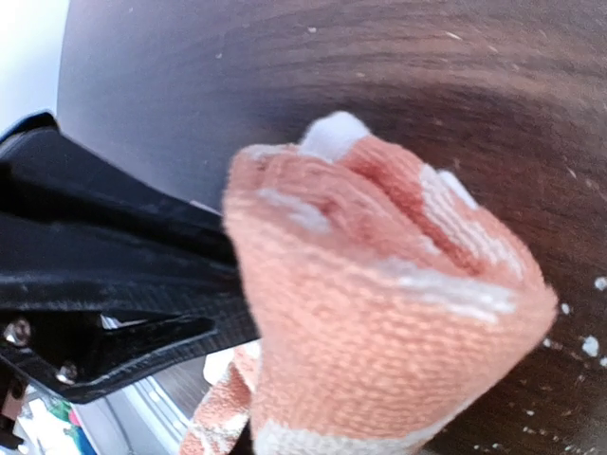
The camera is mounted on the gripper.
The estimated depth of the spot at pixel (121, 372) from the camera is 66 mm.
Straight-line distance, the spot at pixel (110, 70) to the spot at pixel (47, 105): 352 mm.
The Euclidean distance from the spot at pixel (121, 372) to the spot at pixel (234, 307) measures 40 mm.
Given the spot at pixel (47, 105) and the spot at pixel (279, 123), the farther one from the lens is the spot at pixel (47, 105).
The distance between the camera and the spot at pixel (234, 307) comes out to 59 mm.
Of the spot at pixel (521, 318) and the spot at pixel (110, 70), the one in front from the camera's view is the spot at pixel (521, 318).
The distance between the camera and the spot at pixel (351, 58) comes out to 77 mm.
